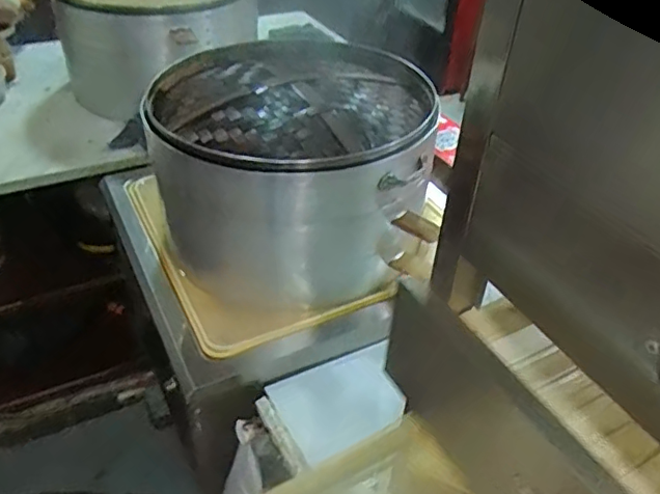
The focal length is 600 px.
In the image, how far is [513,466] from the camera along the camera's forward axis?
0.482 m

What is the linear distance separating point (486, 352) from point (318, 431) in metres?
0.651

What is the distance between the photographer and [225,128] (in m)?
1.001

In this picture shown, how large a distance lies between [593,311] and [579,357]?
34 mm

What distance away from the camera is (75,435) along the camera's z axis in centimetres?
178.7

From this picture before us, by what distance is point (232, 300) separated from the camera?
1.110 meters

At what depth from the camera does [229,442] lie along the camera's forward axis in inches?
38.75

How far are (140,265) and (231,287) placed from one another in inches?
7.29

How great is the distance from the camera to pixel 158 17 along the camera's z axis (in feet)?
4.723

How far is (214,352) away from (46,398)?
1020mm

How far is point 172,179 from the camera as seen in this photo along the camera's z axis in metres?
1.104

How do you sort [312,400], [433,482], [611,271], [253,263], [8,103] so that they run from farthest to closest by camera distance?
[8,103] > [253,263] > [312,400] > [433,482] > [611,271]

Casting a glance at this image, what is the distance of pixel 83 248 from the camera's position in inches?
65.08

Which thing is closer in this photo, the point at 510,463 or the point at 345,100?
the point at 510,463

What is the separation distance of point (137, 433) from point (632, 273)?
1.741m

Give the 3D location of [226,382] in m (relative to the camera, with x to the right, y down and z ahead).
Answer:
(-0.162, 0.212, 0.948)

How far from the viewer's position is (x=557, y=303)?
1.300ft

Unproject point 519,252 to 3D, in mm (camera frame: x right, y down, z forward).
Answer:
(131, 4, 417)

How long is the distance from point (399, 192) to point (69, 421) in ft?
4.364

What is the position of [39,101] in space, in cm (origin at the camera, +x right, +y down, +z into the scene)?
(-82.4, -41.4, 171.8)

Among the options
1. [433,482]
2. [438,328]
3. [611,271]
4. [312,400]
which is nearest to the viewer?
[611,271]

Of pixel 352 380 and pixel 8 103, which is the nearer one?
pixel 352 380

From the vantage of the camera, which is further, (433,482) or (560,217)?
(433,482)
